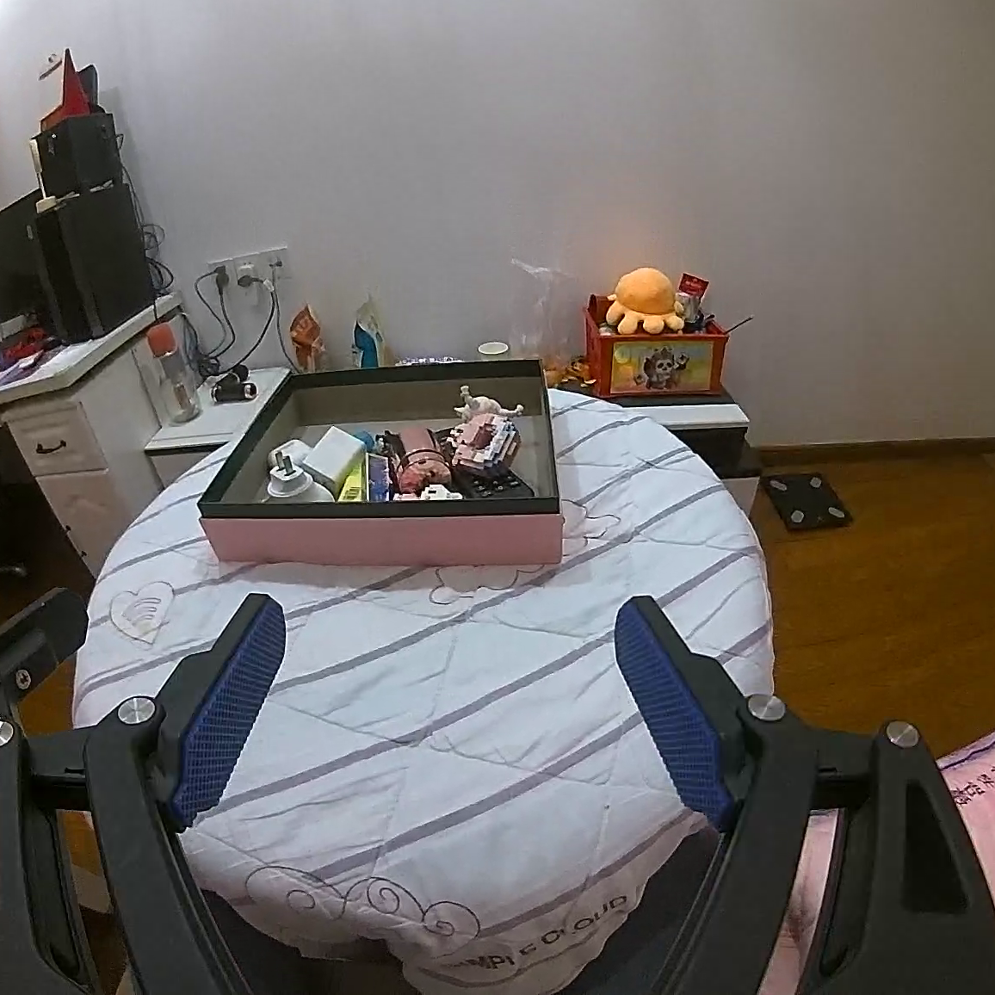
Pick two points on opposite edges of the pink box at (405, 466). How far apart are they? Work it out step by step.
Physical span ≈ 30.0 cm
Edges: (218, 472), (554, 462)
Apparent span = sqrt((554 - 218)^2 + (472 - 462)^2) = 336 px
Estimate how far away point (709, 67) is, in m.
0.918
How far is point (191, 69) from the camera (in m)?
0.988
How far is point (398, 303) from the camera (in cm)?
135.7
